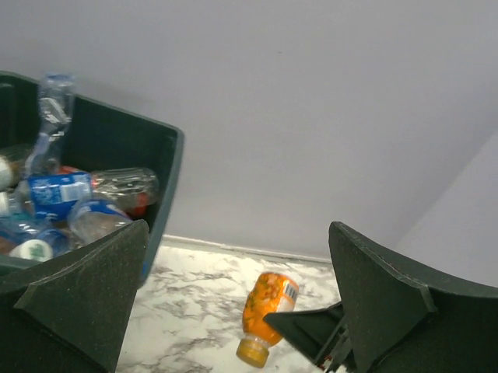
1. From the camera's view, which way, left or right, would the gripper need to slide to meet the white cap @ column 39, row 250?
Left.
2. Would tapping the bin @ column 107, row 137 from the left move it closer to the middle of the image?
Yes.
3. Would the test x < width / 2 evaluate to true for the blue label @ column 56, row 193?
Yes.
4. With view-space z negative in front of the camera, would the white cap @ column 39, row 250 or the bottle @ column 12, row 155 have a z of smaller magnitude? Answer the white cap @ column 39, row 250 or the bottle @ column 12, row 155.
The white cap.
5. If detections are sorted by top-left-origin y in ascending order, which comes first, the blue label @ column 56, row 193 or the white cap @ column 39, row 250?
The blue label.
6. Should the photographer's focus distance for the white cap @ column 39, row 250 be set farther or nearer compared with that for the bottle @ column 12, row 155?
Nearer.
